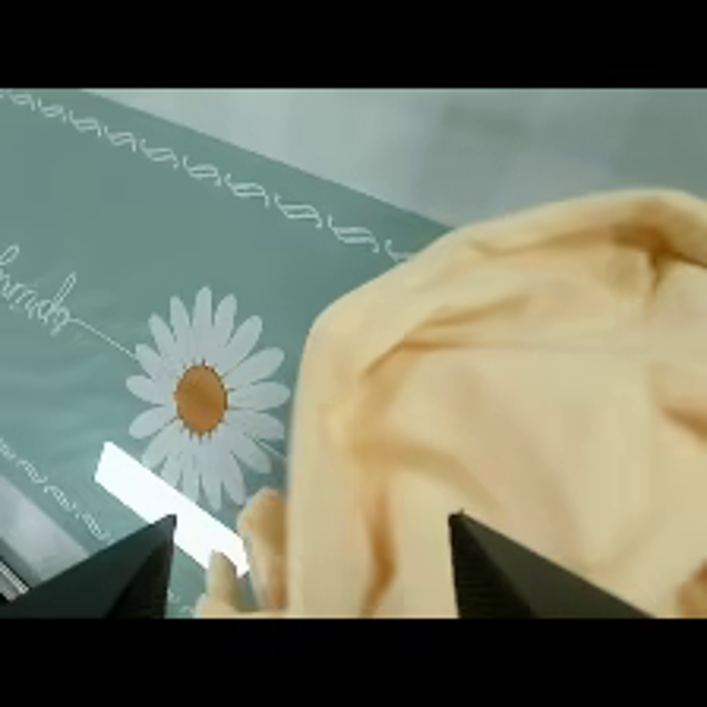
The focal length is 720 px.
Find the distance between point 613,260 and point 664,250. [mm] 18 mm or so.
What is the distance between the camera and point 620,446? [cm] Close to 28.9 cm.
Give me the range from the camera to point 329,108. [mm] That's 356 mm.
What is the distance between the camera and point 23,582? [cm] Close to 51.7 cm.
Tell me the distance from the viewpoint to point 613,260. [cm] 29.5 cm or so.
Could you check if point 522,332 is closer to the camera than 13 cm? no
